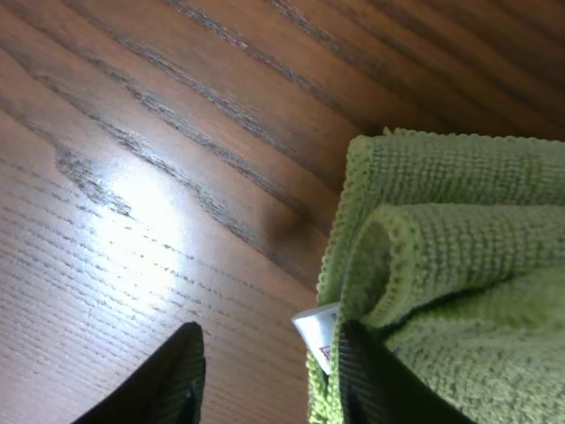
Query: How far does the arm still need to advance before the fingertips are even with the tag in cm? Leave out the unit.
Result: 0.7
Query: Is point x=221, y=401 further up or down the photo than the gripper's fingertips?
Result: down
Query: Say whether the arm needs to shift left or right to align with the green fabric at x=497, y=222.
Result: right
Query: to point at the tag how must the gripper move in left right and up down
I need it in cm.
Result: 1.3 right; 0.3 up
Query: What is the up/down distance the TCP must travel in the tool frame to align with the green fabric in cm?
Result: 3.4 up
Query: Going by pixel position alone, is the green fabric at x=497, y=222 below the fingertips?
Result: no
